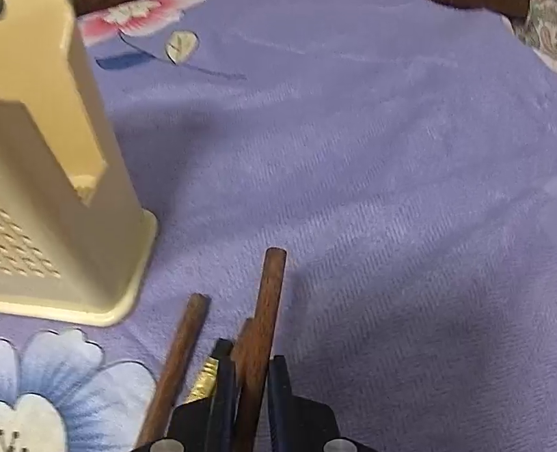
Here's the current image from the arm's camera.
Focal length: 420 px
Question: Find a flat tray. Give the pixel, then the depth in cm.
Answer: I don't see a flat tray.

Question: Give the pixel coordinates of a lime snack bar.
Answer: I don't see a lime snack bar.

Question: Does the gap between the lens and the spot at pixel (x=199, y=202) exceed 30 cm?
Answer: no

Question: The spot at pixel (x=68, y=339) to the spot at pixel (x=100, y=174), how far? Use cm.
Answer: 7.3 cm

